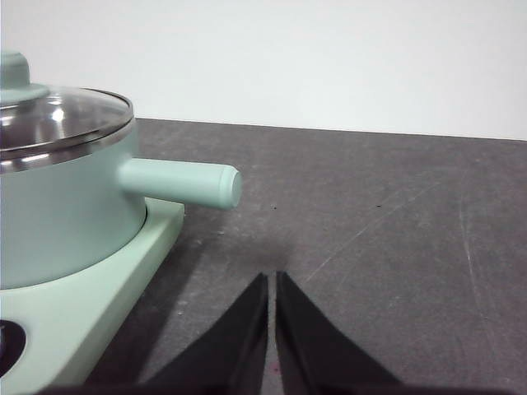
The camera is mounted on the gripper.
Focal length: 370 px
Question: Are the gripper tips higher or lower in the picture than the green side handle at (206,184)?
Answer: Lower.

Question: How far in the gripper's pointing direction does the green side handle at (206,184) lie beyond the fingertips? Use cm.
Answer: 13cm.

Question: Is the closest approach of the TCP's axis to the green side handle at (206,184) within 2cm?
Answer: No.

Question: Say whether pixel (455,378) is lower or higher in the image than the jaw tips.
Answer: Lower.

